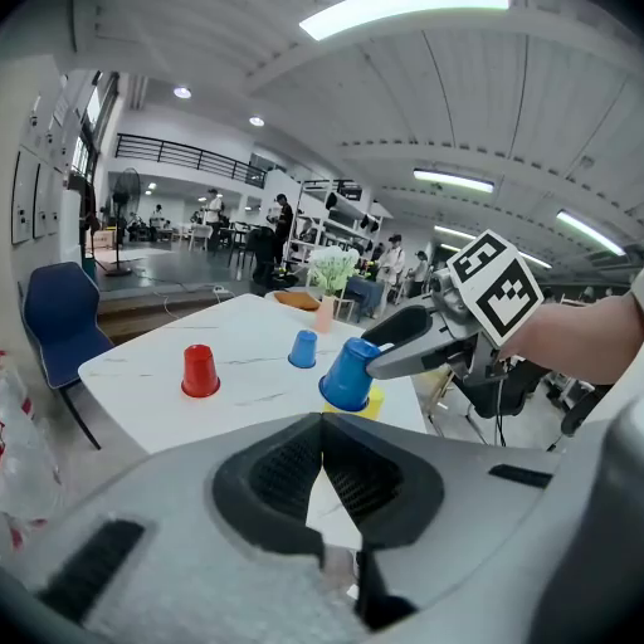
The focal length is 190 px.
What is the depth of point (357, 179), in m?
3.547
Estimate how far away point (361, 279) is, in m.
3.002
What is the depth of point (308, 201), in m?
2.846
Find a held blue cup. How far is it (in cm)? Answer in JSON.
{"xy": [349, 375], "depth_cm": 21.7}
